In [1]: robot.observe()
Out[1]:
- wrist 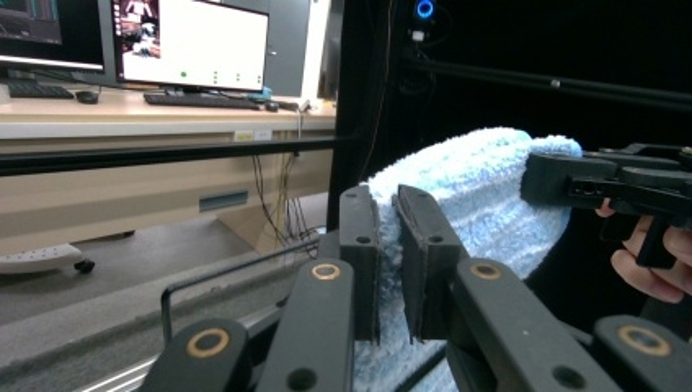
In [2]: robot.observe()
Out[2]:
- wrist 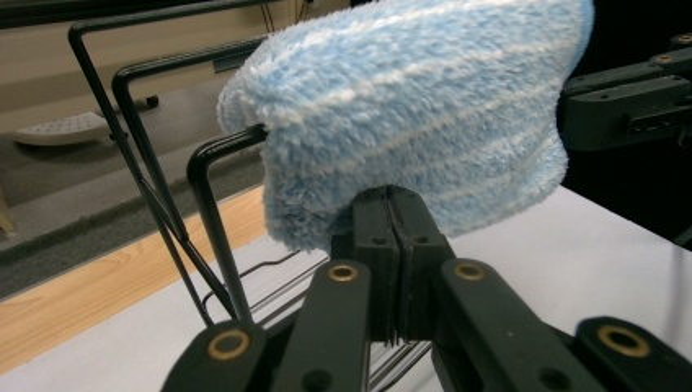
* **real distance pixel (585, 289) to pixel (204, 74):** 136.5 cm
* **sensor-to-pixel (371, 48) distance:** 9.2 cm
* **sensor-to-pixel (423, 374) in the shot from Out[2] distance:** 29.9 cm
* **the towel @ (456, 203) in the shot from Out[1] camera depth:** 14.8 cm
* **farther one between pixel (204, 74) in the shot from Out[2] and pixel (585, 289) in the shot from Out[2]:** pixel (204, 74) in the shot from Out[2]
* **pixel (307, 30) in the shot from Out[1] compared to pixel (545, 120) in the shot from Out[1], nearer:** pixel (545, 120) in the shot from Out[1]
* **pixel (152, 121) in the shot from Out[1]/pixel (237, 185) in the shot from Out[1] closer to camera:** pixel (152, 121) in the shot from Out[1]
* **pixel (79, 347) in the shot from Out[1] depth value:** 114.4 cm
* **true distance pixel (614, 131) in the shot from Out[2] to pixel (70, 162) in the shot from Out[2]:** 178.5 cm
